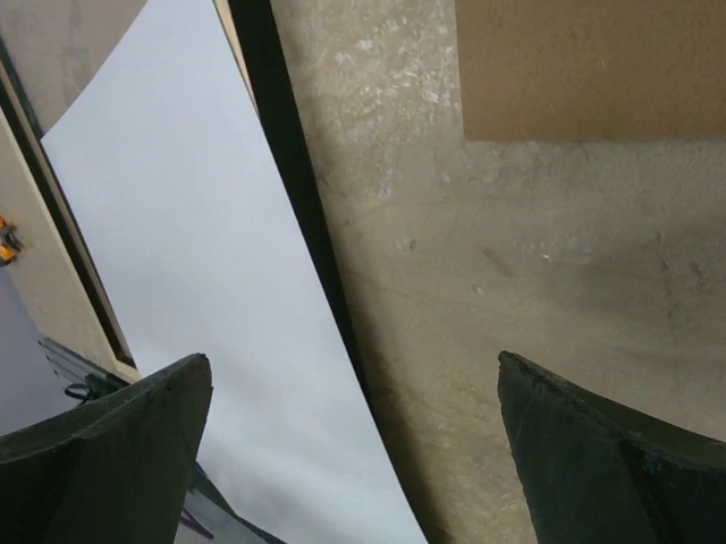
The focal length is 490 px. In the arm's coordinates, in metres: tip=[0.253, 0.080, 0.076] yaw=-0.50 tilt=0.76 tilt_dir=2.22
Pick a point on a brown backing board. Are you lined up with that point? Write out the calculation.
Brown backing board: at (605, 68)
Where the gripper would land if lowered vertically: (461, 284)
Offset right in the image ≈ 0.036 m
Offset up in the image ≈ 0.081 m
Image right, in the arm's axes = (cos(yaw), sin(yaw)) = (cos(-0.50), sin(-0.50)) = (0.878, -0.479)
Image up, in the arm's axes = (-sin(yaw), cos(yaw)) = (0.479, 0.878)
Move = offset right × image right + offset up × image up = 0.036 × (0.878, -0.479) + 0.081 × (0.479, 0.878) = (0.070, 0.054) m
Goal = tip + move = (0.253, 0.080) + (0.070, 0.054) = (0.323, 0.134) m
Distance to move = √(0.070² + 0.054²) = 0.088 m
Lined up (within 0.02 m)? 0.088 ≥ 0.02, so no
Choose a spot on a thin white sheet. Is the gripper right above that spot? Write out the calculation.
Thin white sheet: at (157, 147)
Where the gripper would land if lowered vertically: (461, 284)
Offset right in the image ≈ -0.205 m
Offset up in the image ≈ 0.017 m
Image right, in the arm's axes = (cos(yaw), sin(yaw)) = (cos(-0.50), sin(-0.50)) = (0.878, -0.479)
Image up, in the arm's axes = (-sin(yaw), cos(yaw)) = (0.479, 0.878)
Move = offset right × image right + offset up × image up = -0.205 × (0.878, -0.479) + 0.017 × (0.479, 0.878) = (-0.172, 0.113) m
Goal = tip + move = (0.253, 0.080) + (-0.172, 0.113) = (0.081, 0.193) m
Distance to move = √((-0.172)² + 0.113²) = 0.206 m
Lined up (within 0.02 m)? 0.206 ≥ 0.02, so no
